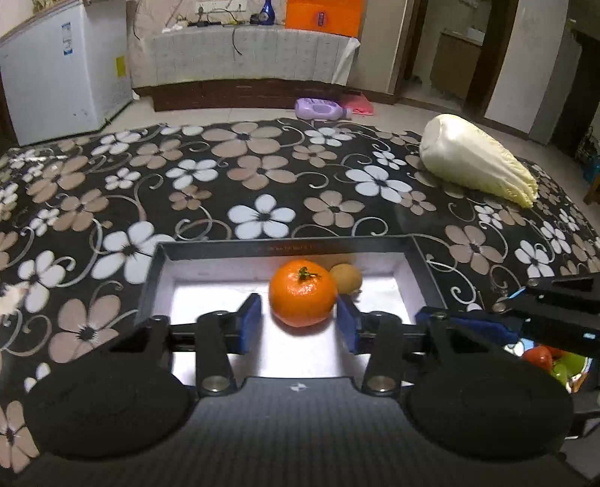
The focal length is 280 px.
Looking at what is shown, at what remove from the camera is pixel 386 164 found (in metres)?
0.344

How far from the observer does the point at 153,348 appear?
0.070 m

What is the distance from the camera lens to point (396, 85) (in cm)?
185.8

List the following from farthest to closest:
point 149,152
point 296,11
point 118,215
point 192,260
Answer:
point 296,11 → point 149,152 → point 118,215 → point 192,260

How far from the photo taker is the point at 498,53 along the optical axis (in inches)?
62.77

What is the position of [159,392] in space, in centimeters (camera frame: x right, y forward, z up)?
(-3.2, 5.0, -3.6)

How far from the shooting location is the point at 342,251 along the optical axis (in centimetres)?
18.7

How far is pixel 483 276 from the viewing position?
0.743 ft

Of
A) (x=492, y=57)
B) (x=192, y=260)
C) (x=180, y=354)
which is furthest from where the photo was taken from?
(x=492, y=57)

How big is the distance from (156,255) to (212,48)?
60.77 inches

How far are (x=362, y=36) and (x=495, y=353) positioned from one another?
210.3 centimetres

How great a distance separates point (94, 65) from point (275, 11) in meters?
1.150

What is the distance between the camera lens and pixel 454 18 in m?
2.180

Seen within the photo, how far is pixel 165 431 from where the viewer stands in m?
0.042

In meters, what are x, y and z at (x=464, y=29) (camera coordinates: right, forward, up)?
(1.898, 2.123, 2.374)

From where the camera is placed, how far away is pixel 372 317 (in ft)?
0.353

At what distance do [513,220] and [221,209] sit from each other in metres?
0.365

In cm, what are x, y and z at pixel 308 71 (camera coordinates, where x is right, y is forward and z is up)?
(5.2, 140.7, 93.5)

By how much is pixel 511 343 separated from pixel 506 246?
21.9cm

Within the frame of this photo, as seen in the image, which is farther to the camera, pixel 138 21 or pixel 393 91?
pixel 393 91

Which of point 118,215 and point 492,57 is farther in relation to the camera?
point 492,57

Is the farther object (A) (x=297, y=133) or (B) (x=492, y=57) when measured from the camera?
(B) (x=492, y=57)

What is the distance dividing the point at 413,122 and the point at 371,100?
38.0 centimetres
